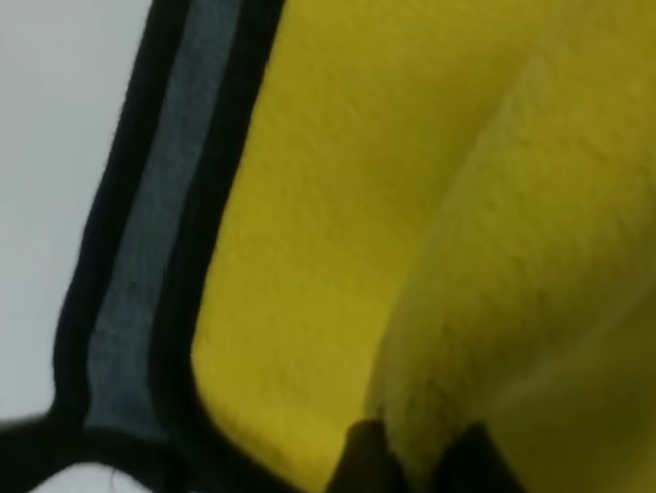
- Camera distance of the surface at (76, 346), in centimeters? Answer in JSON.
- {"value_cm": 22.8}
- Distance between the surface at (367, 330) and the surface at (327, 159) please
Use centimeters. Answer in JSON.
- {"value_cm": 3.7}
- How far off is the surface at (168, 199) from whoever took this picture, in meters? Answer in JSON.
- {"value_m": 0.216}
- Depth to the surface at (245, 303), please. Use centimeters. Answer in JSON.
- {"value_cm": 21.0}
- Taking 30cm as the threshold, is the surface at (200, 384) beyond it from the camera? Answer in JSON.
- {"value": false}
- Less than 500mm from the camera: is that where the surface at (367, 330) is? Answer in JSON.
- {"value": true}
